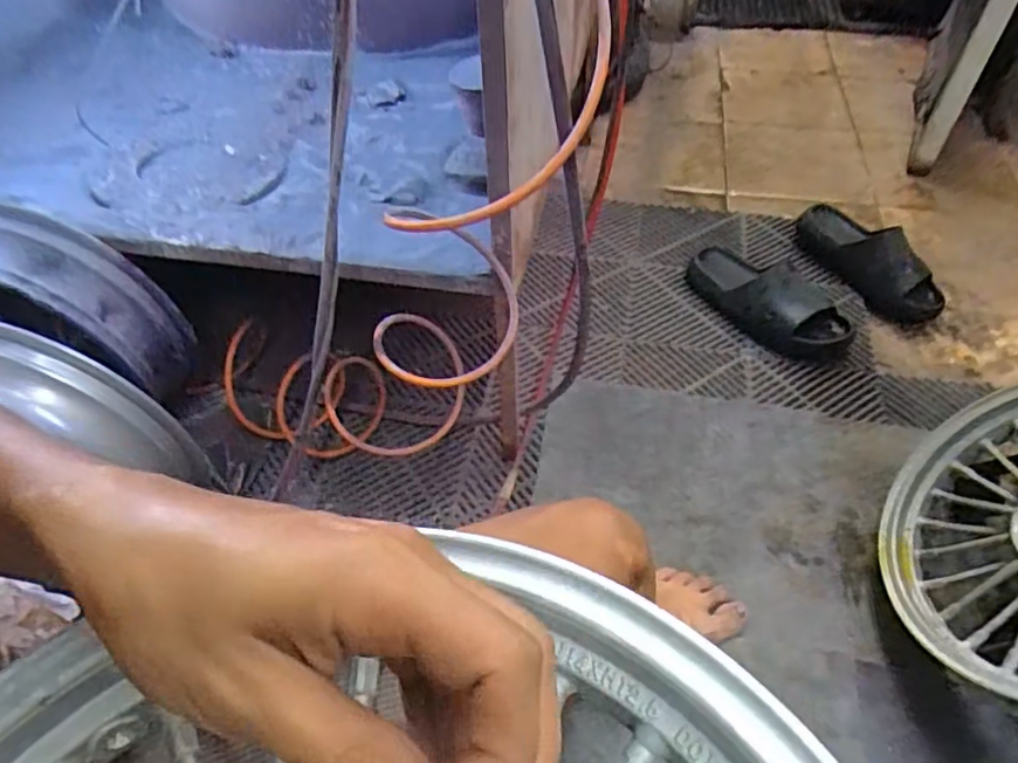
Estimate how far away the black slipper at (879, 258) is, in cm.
118.9
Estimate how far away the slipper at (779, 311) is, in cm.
113.7
